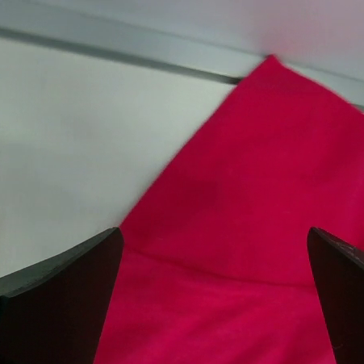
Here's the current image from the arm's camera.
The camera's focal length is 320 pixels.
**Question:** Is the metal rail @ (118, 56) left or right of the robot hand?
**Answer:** Left

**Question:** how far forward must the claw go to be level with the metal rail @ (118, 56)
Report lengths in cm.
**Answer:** Approx. 13.6 cm

